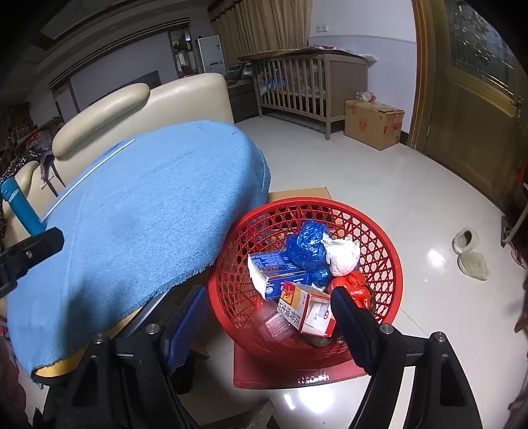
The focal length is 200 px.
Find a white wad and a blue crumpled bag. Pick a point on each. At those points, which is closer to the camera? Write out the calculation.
White wad: at (343, 256), depth ≈ 25.1 cm
Blue crumpled bag: at (309, 246), depth ≈ 27.7 cm
Comparison: 25.1 < 27.7
Answer: white wad
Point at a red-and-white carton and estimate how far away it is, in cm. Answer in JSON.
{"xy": [304, 310], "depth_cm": 21.9}
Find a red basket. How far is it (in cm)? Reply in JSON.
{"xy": [389, 264], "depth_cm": 24.1}
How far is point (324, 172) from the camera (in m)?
1.366
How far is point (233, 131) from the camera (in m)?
0.446
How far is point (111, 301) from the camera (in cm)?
17.0
